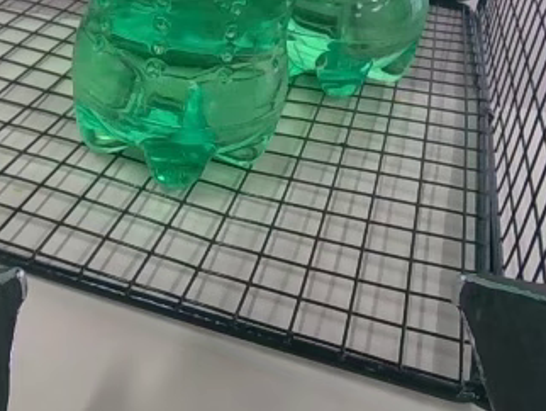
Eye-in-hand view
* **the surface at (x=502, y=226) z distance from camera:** 0.217 metres
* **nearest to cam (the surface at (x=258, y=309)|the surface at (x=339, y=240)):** The surface at (x=258, y=309)
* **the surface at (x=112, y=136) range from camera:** 0.188 metres
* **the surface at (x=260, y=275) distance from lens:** 0.181 metres
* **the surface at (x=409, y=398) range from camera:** 0.158 metres
